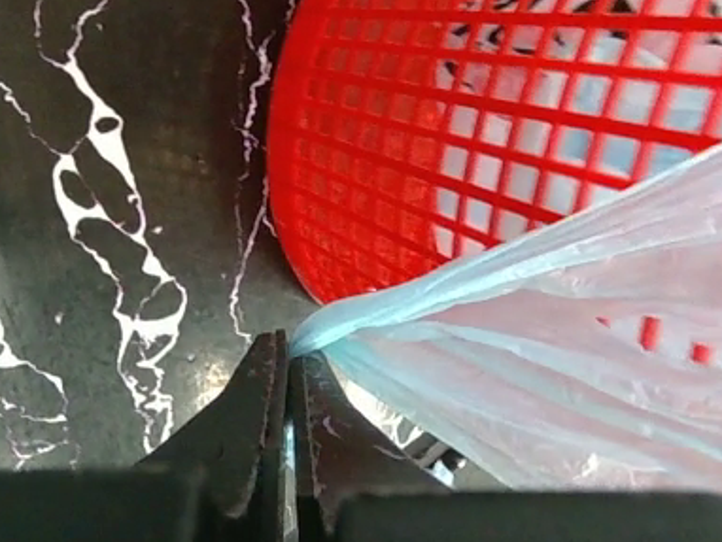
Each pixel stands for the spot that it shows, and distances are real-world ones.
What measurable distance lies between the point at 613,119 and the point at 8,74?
141mm

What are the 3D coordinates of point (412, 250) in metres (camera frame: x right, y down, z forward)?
(0.013, -0.006, 0.199)

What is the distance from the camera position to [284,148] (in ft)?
0.775

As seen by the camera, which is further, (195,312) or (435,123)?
(195,312)

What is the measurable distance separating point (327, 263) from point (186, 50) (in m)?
0.079

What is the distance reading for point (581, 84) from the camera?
0.521ft

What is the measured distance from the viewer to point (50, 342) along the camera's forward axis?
20.7cm

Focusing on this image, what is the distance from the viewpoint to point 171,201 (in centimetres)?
22.3

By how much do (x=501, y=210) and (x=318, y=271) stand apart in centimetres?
9.0

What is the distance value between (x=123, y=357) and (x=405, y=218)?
10.1 cm

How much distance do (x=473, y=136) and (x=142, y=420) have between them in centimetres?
14.5

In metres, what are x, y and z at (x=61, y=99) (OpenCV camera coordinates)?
(-0.079, -0.045, 0.186)

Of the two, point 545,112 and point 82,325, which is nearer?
point 545,112

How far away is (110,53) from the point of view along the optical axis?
0.192 meters

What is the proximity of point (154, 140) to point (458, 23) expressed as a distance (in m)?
0.092

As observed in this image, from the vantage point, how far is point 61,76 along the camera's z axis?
0.605 feet

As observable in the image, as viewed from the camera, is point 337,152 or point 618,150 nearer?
point 618,150

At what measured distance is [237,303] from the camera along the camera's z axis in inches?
10.15

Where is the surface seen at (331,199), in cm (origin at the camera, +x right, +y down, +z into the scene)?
(-0.9, -2.2, 22.3)

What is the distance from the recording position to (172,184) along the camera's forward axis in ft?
0.726

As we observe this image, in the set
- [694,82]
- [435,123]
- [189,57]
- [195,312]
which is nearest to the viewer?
[694,82]

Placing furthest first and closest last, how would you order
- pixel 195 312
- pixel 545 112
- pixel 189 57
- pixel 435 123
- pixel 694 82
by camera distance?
pixel 195 312 > pixel 189 57 > pixel 435 123 > pixel 545 112 > pixel 694 82

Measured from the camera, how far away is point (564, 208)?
0.163 meters
